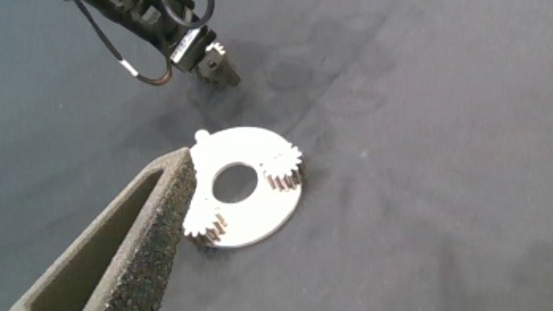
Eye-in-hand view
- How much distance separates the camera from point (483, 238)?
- 44.8 centimetres
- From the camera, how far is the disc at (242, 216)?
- 51.2 centimetres
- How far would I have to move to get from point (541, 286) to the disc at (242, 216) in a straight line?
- 28.3 centimetres
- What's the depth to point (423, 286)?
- 43.7 centimetres
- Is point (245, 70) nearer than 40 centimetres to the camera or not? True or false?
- false
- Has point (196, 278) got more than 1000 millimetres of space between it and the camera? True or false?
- false
